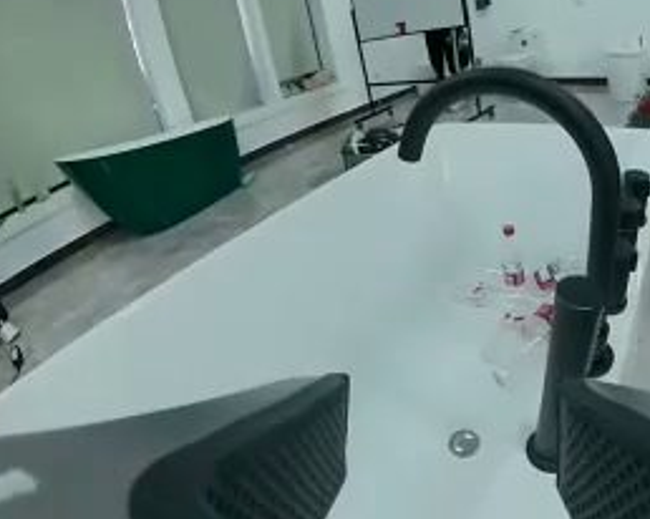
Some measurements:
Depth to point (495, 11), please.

371 cm or so.

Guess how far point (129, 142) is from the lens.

It's 308 cm away.

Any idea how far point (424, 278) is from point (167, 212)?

They're about 225 cm apart.

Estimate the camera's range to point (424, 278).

I'd estimate 121 cm.

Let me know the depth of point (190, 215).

Its depth is about 300 cm.

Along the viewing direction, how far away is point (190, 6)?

Roughly 317 cm.

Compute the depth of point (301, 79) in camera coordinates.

419 cm or so.

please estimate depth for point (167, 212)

I'd say 287 cm.

